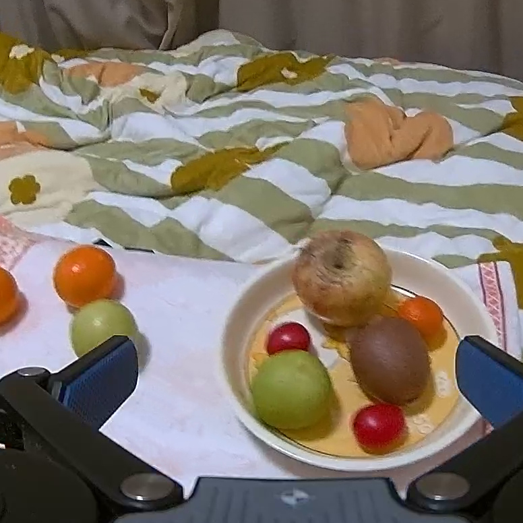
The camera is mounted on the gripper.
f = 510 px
The span of the brown kiwi from edge to edge is 52 millimetres.
The true width of the green apple at (292,391) is 51 millimetres.
The camera sees the large blemished apple at (340,280) at a depth of 349 millimetres.
Of the small orange fruit and the green apple at (292,391), the more distant from the viewpoint is the small orange fruit.
